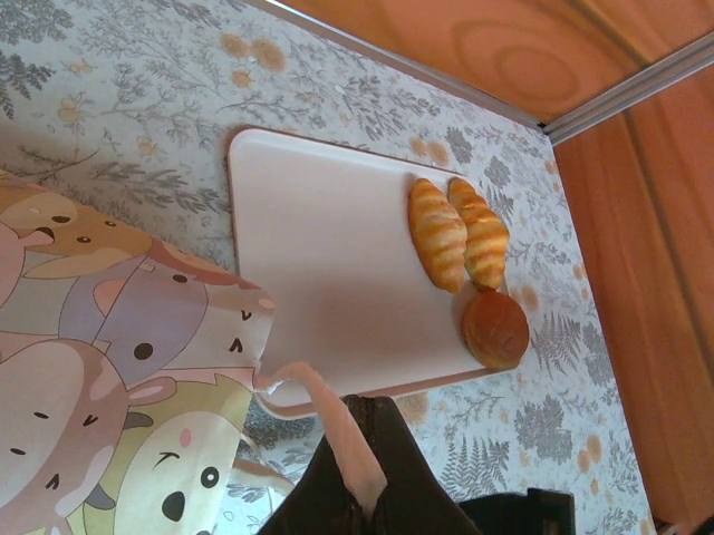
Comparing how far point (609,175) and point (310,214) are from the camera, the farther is point (609,175).
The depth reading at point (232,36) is 44.9 centimetres.
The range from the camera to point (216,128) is 40.6 centimetres.
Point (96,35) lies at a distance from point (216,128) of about 11.8 centimetres.
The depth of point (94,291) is 17.8 centimetres.
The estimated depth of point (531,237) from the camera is 69.6 centimetres.
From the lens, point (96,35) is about 36.2 centimetres away.
